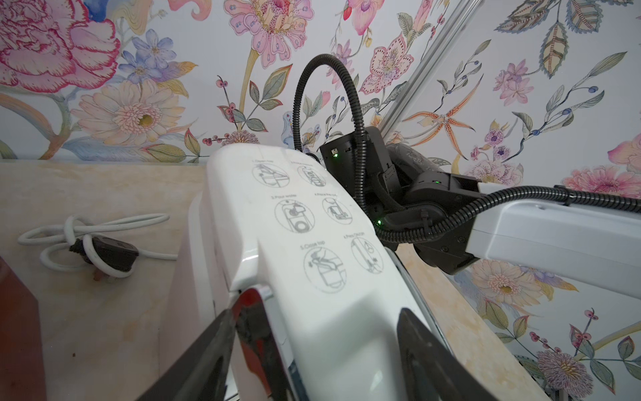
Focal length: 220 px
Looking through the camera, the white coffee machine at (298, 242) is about 109 mm away.
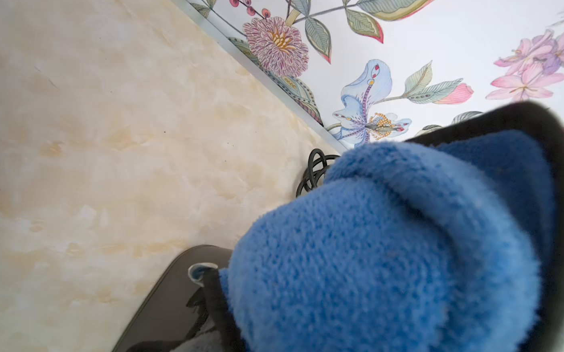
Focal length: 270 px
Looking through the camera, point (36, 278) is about 209 mm away.
